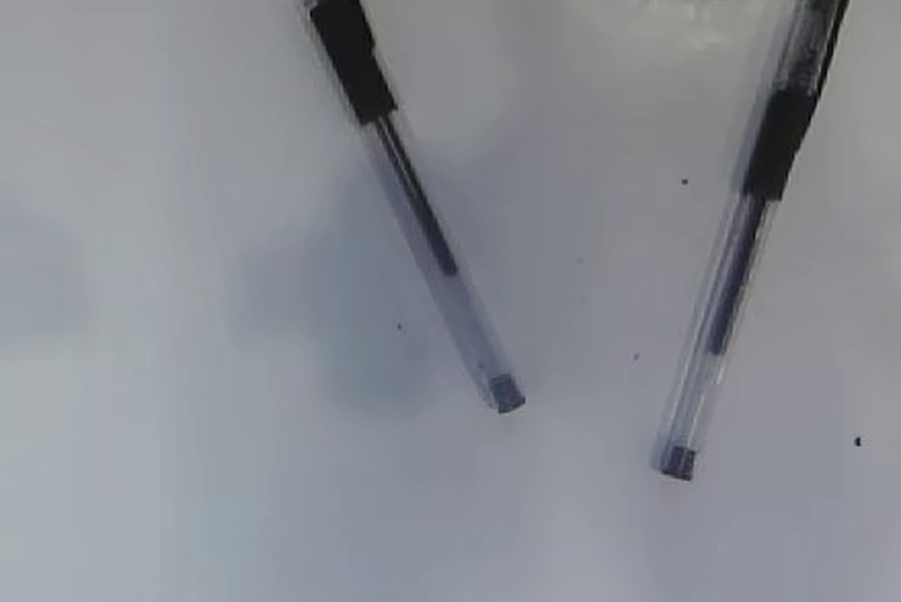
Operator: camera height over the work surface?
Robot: 260 millimeters
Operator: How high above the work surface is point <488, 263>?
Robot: 0 millimeters
